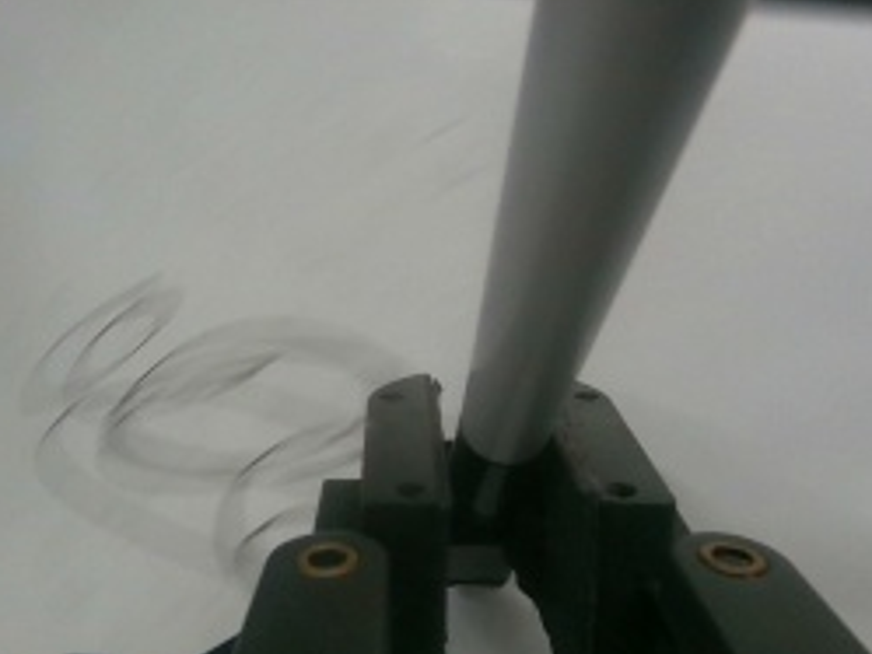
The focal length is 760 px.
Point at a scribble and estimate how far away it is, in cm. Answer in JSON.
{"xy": [201, 428], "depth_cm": 15.3}
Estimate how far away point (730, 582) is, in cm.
6.6
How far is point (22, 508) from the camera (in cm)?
16.8
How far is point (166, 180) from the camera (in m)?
0.187
